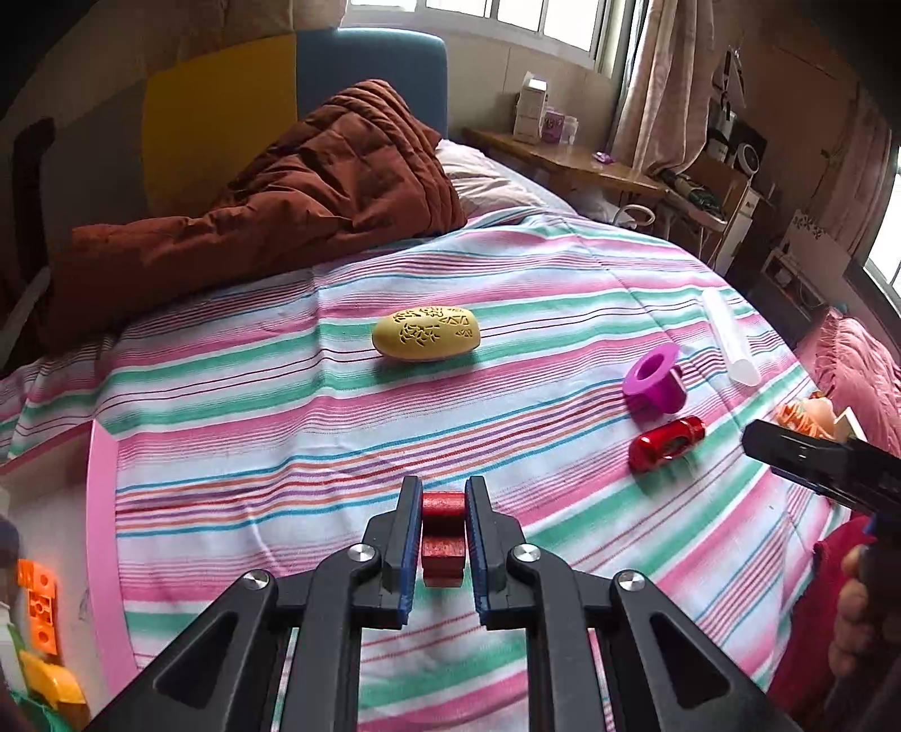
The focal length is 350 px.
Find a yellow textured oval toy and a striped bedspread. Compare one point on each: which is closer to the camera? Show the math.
Yellow textured oval toy: pixel (433, 331), depth ~ 22.6 cm
Striped bedspread: pixel (261, 423), depth ~ 19.1 cm
Compare the depths: 19.1 < 22.6
Closer: striped bedspread
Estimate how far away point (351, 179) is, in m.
0.321
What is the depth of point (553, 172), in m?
0.685
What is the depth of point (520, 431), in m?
0.212
